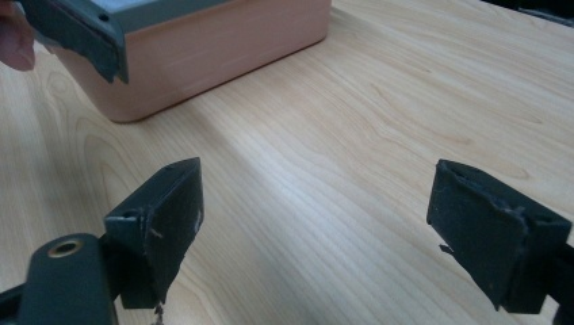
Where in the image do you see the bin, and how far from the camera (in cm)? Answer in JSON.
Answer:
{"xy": [203, 46], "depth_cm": 23.8}

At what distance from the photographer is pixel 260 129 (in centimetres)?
23.8

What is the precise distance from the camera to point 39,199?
20.0cm

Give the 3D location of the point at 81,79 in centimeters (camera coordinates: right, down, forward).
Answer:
(-14.8, -6.0, 21.1)

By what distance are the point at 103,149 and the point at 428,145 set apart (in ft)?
0.82

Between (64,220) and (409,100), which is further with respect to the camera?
(409,100)

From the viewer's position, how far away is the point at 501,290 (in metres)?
0.07

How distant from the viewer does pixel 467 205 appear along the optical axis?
7.5 centimetres

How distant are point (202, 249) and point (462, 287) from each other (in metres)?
0.14

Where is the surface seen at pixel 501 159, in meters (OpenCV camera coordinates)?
(0.155, -0.002, 0.210)

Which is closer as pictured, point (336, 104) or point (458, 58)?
point (336, 104)

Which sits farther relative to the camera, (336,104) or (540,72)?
(540,72)

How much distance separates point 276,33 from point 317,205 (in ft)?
0.57

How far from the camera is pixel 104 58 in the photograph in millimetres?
108

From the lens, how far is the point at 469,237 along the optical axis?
7.6 centimetres

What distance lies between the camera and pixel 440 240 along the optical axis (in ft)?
0.57

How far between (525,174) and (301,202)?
0.16 metres

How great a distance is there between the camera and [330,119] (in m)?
0.24
